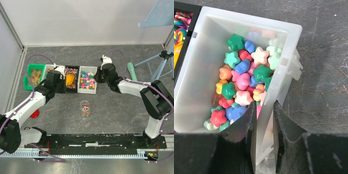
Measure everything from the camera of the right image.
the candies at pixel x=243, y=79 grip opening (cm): 1.9
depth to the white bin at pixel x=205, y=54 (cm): 19.2
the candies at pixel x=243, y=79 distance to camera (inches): 8.2
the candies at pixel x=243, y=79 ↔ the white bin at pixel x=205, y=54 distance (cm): 5.6
